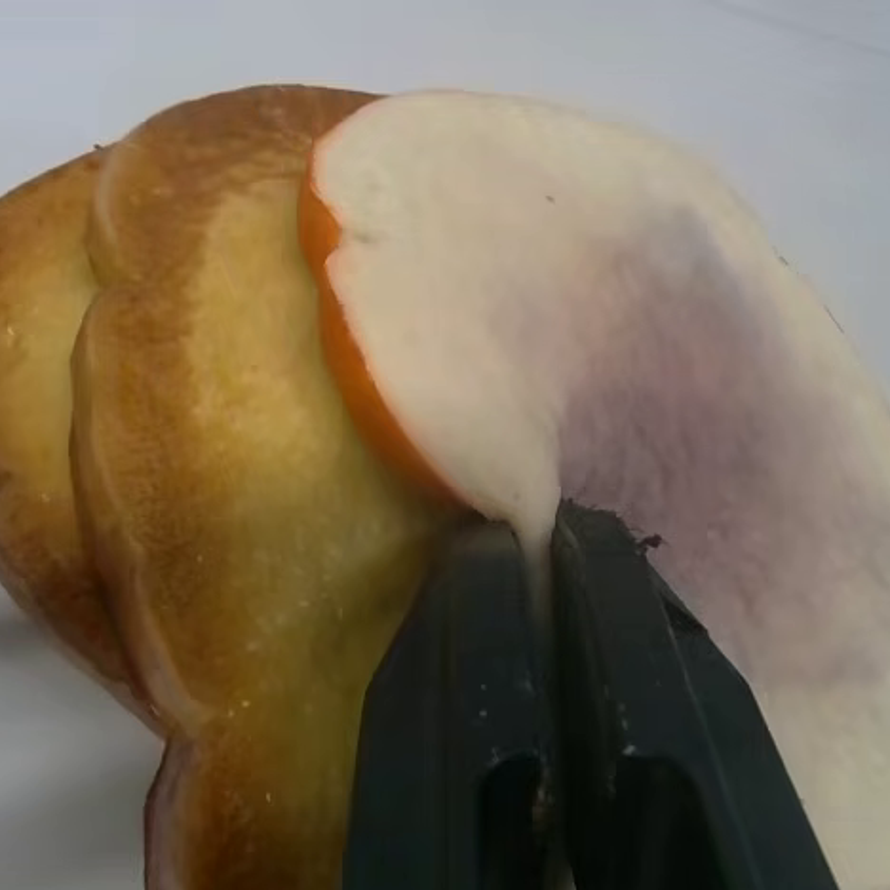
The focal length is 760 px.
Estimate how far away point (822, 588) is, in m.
0.115
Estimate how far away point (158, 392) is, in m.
0.089
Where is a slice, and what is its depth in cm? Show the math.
Pixel: (263, 552)
Edge pixels: (90, 534), (400, 481)
Size in pixels = sqrt((400 - 90)^2 + (534 - 481)^2) = 314 px
Actual size: about 3.5 cm
Depth = focal length * actual size / size in pixels = 760 * 3.5 / 314 = 8.5 cm
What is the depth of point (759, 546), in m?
0.114
